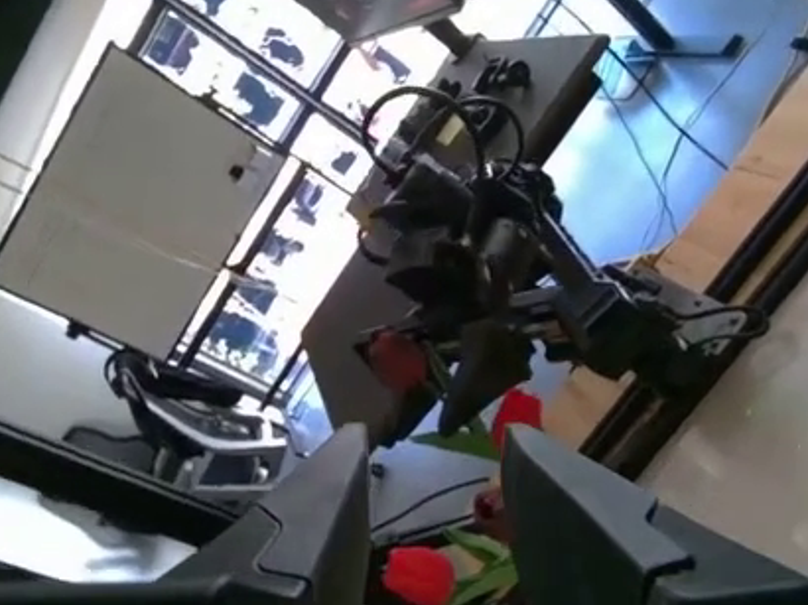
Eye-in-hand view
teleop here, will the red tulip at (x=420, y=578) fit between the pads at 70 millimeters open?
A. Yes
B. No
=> A
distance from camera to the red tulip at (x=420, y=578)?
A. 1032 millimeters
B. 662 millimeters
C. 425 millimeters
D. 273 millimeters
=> C
